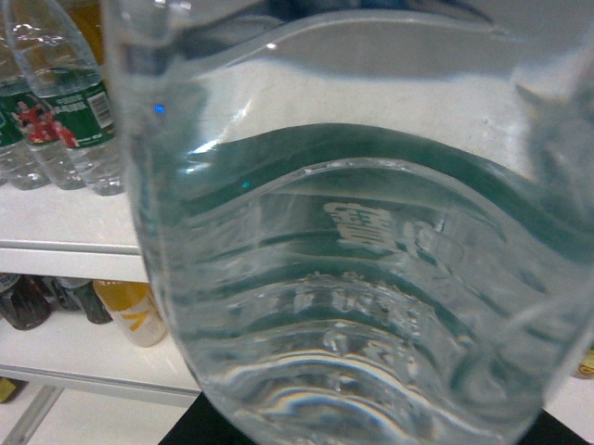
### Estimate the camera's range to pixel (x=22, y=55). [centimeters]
The depth is 33.7 cm.

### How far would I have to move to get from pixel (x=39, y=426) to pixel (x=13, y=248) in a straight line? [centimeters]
Roughly 63.8 cm in a straight line.

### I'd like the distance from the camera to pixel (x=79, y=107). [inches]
Close to 14.1 in.

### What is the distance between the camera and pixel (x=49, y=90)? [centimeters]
Depth: 34.6 cm.

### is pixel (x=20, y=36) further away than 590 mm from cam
nope

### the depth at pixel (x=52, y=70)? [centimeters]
The depth is 33.9 cm.

